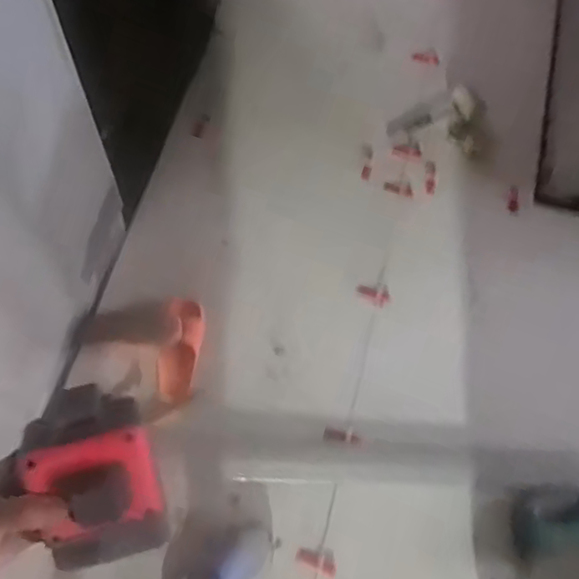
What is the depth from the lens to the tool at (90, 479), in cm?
50.1
